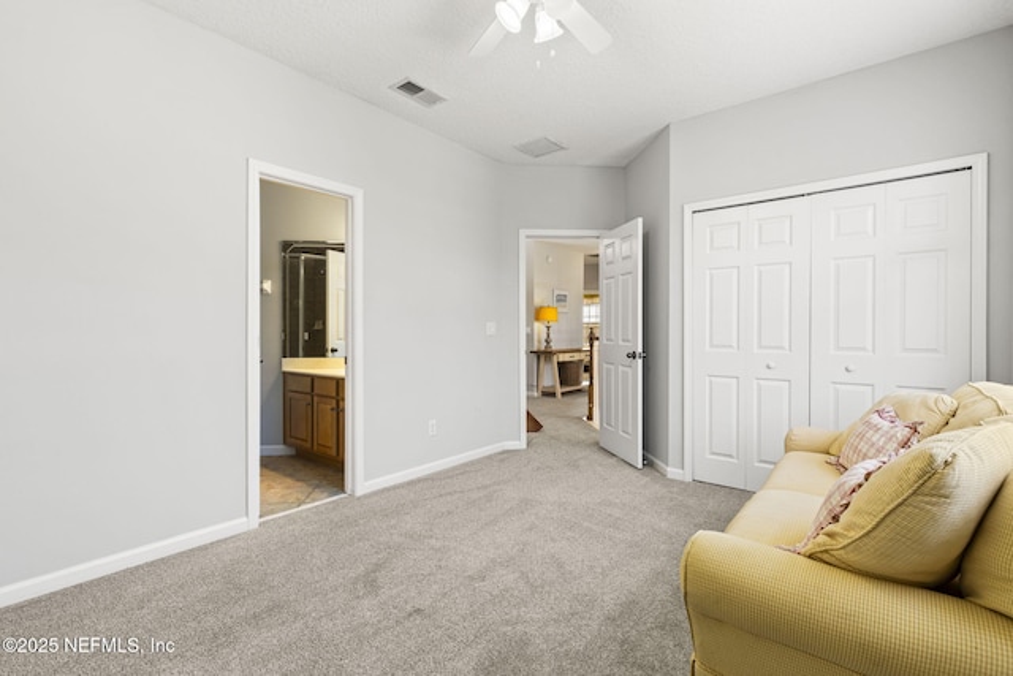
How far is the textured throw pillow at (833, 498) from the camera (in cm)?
123.3
